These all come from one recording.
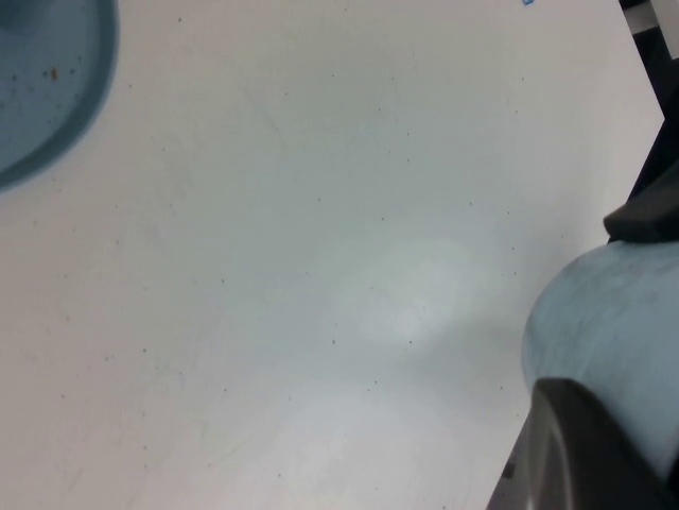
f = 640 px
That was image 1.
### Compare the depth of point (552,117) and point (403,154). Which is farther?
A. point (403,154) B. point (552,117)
B. point (552,117)

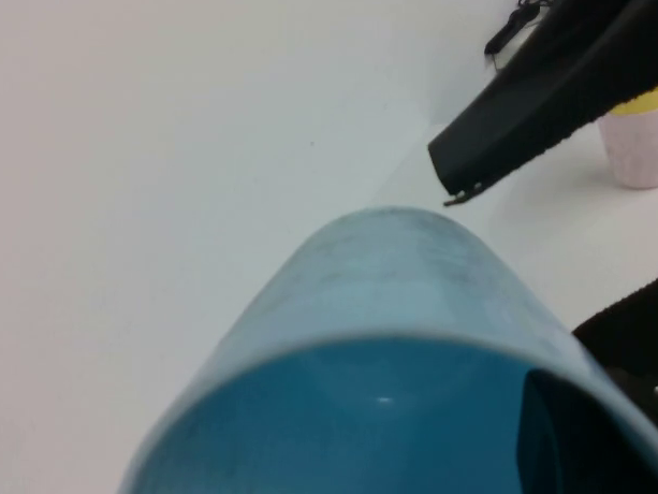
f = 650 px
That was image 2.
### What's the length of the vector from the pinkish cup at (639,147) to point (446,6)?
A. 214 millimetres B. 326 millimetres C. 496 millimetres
B. 326 millimetres

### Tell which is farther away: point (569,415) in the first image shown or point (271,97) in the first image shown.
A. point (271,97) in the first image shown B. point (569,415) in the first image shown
A. point (271,97) in the first image shown

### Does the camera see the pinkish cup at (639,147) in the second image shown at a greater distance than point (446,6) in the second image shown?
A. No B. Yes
A. No

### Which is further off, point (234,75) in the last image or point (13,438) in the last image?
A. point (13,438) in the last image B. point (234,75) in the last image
B. point (234,75) in the last image

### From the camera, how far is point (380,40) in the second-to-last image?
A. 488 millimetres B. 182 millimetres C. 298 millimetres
A. 488 millimetres

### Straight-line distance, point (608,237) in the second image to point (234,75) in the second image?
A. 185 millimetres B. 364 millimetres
B. 364 millimetres

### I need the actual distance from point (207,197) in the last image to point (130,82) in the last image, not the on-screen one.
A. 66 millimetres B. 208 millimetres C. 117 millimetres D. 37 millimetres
C. 117 millimetres

